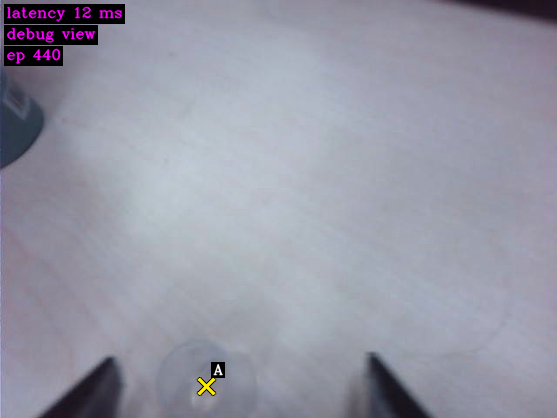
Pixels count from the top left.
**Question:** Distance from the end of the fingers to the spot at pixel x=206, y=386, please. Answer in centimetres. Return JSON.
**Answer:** {"value_cm": 4}

